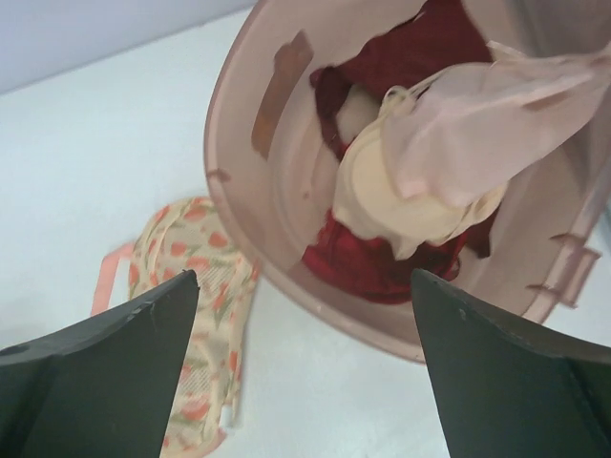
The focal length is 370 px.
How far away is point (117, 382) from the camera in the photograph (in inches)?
3.39

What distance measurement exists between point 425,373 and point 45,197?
0.577 m

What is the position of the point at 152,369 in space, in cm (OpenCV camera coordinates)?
(-4.4, 3.9, 10.5)

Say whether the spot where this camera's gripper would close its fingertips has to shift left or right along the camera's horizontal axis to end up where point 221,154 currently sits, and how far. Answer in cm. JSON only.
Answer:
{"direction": "left", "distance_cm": 7.5}

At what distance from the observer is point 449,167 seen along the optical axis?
331 mm

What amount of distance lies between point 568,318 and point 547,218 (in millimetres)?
142

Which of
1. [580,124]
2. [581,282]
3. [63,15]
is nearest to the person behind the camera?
[581,282]

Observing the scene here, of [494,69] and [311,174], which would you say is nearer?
[494,69]

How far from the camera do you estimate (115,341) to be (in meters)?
0.086

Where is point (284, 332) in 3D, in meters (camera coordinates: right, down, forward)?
(-0.027, 0.118, 0.444)

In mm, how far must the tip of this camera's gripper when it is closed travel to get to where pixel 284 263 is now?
184

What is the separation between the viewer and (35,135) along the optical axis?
0.574 metres

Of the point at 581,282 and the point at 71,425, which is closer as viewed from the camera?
the point at 71,425

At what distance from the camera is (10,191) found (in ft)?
1.850

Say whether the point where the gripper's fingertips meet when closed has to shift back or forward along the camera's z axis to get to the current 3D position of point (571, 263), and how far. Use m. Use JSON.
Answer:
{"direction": "forward", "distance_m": 0.112}

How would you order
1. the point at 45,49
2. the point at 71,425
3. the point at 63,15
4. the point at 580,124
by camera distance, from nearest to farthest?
the point at 71,425, the point at 580,124, the point at 63,15, the point at 45,49

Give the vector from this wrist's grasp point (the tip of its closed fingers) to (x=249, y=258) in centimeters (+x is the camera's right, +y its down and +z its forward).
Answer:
(-4.5, 0.2, 15.6)

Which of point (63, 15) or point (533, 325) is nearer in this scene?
point (533, 325)

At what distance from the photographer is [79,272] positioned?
51.4 centimetres

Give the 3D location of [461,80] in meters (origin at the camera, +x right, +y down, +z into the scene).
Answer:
(0.161, -0.159, 0.384)

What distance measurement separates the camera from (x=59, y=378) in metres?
0.066

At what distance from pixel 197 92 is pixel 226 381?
15.40 inches

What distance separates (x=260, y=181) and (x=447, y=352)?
330 millimetres

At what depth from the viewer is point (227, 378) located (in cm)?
41.1

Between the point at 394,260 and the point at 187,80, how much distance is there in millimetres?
393

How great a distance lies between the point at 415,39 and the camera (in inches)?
17.45

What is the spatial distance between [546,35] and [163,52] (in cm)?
51.3
